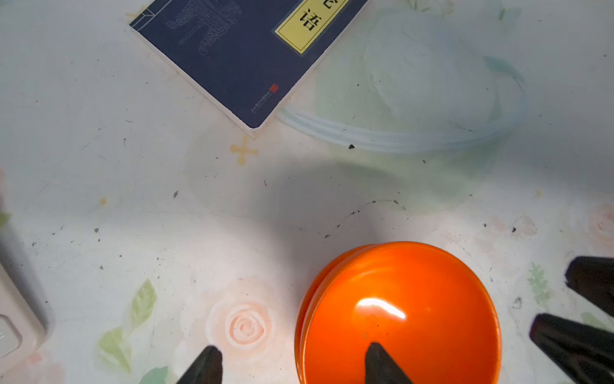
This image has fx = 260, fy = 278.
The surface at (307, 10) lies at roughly 22.9 centimeters from the camera.
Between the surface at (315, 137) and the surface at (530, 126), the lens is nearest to the surface at (315, 137).
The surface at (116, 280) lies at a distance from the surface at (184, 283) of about 4.7 centimeters.
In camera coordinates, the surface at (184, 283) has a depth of 18.5 centimeters.
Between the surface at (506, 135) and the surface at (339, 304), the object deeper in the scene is the surface at (506, 135).
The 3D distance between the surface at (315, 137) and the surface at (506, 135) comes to 19.8 centimeters.
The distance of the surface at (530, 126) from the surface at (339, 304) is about 26.6 centimeters.
